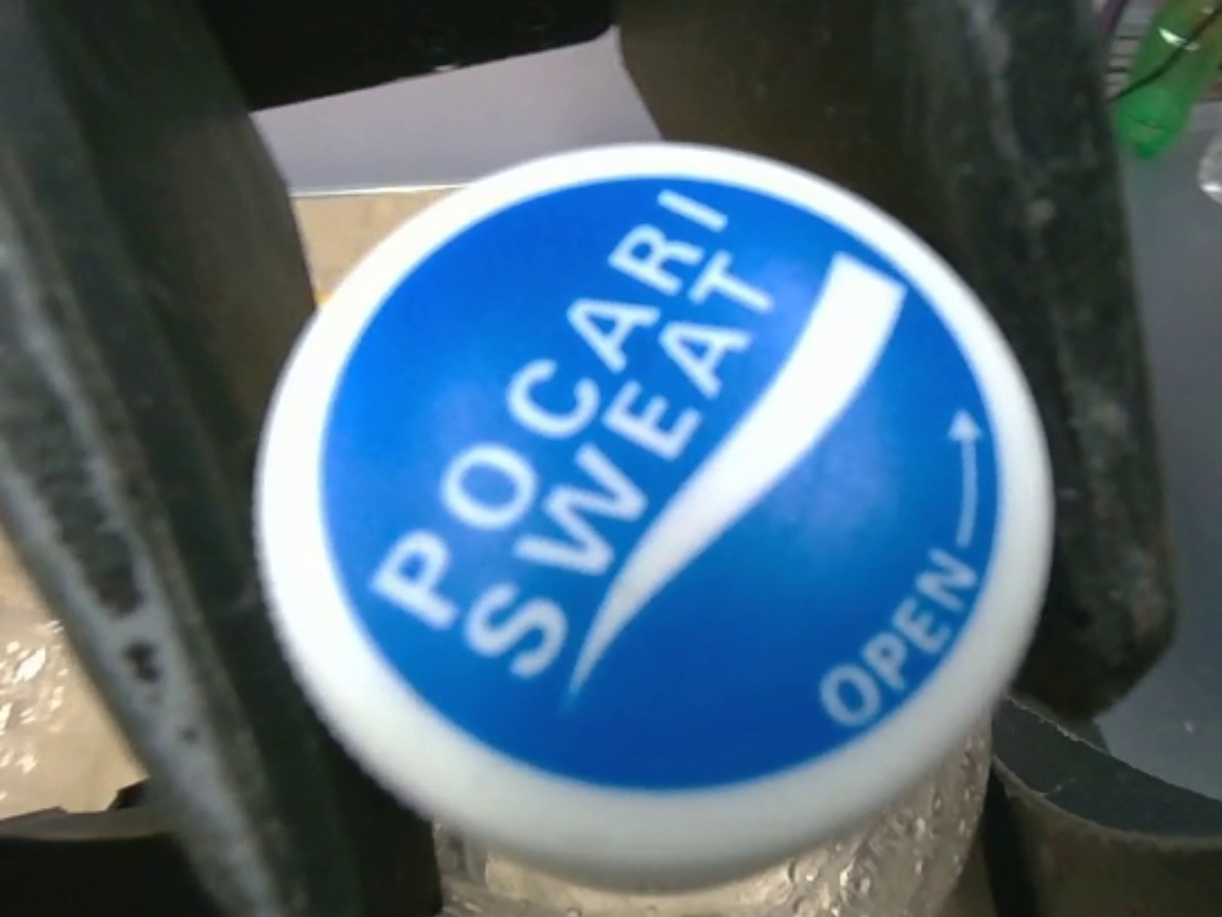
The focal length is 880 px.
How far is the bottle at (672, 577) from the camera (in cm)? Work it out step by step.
True span ≈ 3.3 cm
Endpoints: (263, 577), (1044, 577)
Span in pixels = 1044 − 263 = 781 px
Distance = focal length × true span / span in pixels = 880 × 3.3 / 781 = 3.7 cm
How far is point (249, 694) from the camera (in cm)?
3.3
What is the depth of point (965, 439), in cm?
3.9
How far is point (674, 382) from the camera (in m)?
0.038
